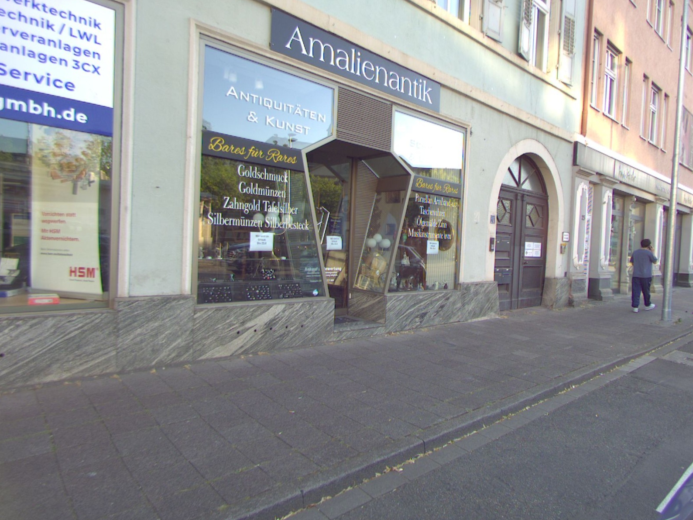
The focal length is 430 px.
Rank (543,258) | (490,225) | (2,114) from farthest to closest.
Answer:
(543,258)
(490,225)
(2,114)

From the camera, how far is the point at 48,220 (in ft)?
14.1

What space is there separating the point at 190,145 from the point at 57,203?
4.45 feet

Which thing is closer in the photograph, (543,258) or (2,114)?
(2,114)

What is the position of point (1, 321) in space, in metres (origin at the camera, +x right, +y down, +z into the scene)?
(-2.75, 0.47, 3.57)

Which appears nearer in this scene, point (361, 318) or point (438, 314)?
point (361, 318)

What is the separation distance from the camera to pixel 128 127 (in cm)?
410

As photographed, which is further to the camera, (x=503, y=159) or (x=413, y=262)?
(x=503, y=159)

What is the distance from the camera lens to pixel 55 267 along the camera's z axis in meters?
4.34

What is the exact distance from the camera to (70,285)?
14.1 feet

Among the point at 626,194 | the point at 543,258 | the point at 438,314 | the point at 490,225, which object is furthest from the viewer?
the point at 626,194

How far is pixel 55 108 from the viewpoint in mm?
3787

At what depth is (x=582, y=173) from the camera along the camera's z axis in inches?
402

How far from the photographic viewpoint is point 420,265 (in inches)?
342

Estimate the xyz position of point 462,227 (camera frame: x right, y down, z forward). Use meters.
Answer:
(2.03, -0.55, 7.46)

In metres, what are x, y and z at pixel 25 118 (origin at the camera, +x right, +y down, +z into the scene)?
(-2.63, -1.12, 3.65)

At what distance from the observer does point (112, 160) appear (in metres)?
4.05

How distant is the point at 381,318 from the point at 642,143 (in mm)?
11652

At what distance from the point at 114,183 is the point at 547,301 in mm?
9077

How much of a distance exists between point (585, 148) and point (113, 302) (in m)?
10.4

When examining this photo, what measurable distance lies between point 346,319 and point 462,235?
258cm

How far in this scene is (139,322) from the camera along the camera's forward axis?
4186 millimetres

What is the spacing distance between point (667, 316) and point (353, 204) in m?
7.10
